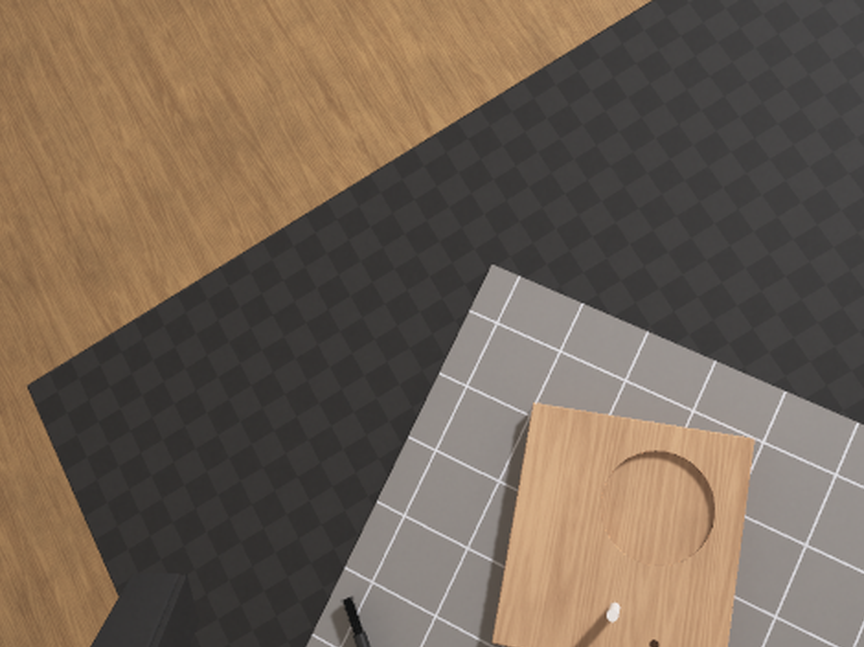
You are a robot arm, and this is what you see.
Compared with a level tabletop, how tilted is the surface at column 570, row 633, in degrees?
0
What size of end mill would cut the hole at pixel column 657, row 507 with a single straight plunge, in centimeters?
5
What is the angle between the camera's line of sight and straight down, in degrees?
18
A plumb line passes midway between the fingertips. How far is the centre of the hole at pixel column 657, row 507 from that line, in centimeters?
2
